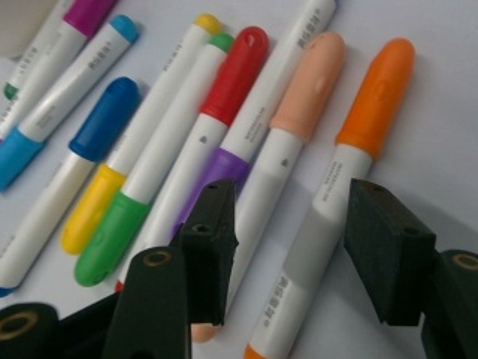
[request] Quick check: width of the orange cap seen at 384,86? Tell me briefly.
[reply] 1.6 cm, roughly.
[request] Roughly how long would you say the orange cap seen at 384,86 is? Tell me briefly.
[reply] 4.7 cm or so.
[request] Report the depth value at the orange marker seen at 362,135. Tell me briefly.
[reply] Maybe 12.2 cm.
